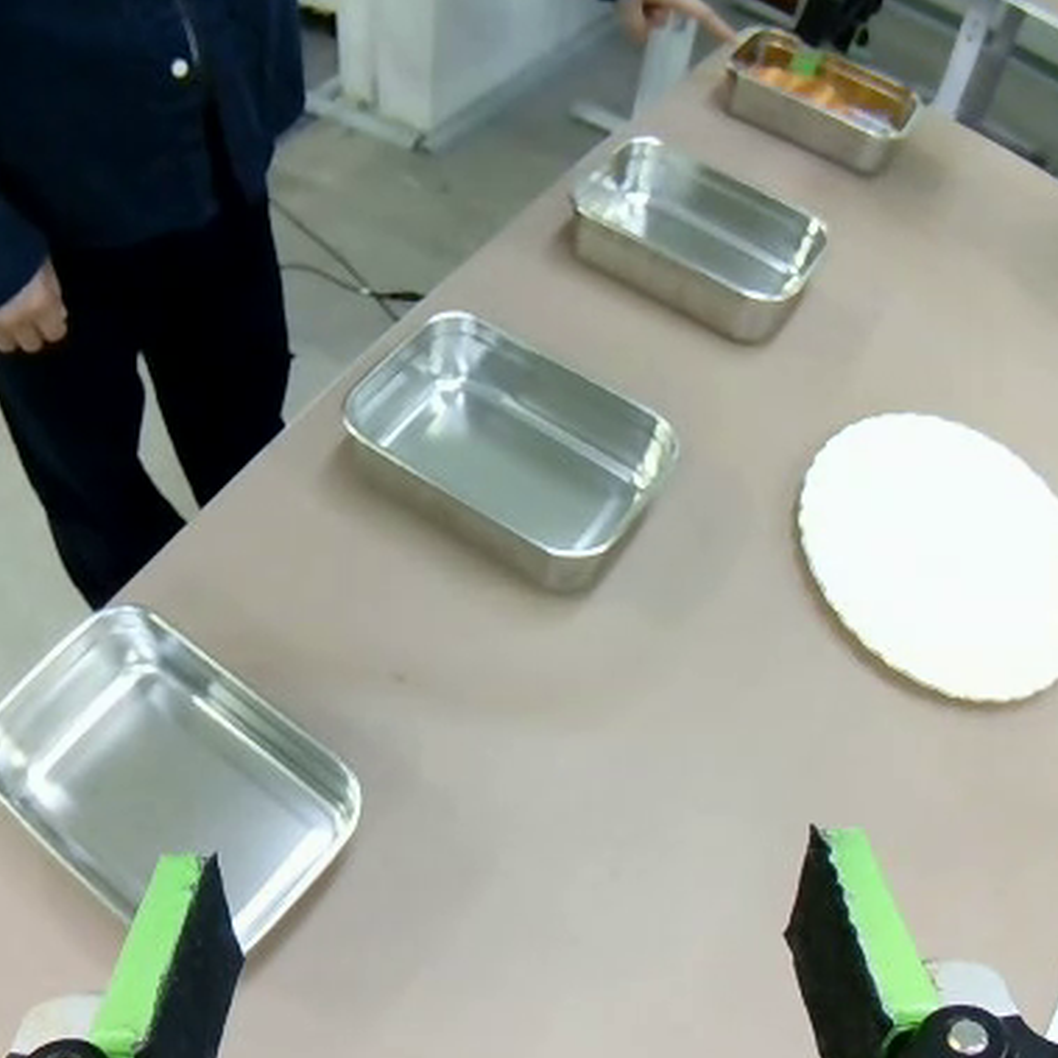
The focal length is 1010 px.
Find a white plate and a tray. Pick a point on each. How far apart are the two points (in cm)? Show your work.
White plate: pixel (942, 551), depth ~ 61.4 cm
Tray: pixel (129, 752), depth ~ 53.0 cm
Difference in the image plane ~ 51.8 cm
Depth difference = 61.4 - 53.0 = 8.4 cm
Straight-line distance = sqrt(difference in the image plane**2 + depth difference**2) = sqrt(51.8**2 + 8.4**2) = 52.5 cm
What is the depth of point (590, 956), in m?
0.496
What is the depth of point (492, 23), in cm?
209.8
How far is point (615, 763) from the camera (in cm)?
54.8
